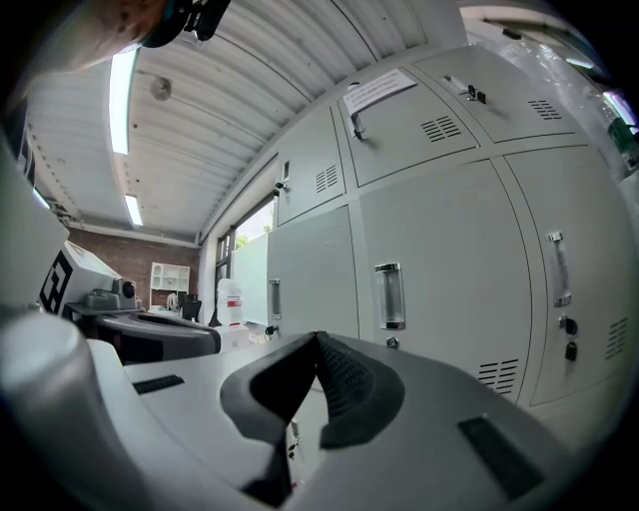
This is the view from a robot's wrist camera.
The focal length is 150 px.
lens-to-handle at x=387, y=295 distance (meters): 0.238
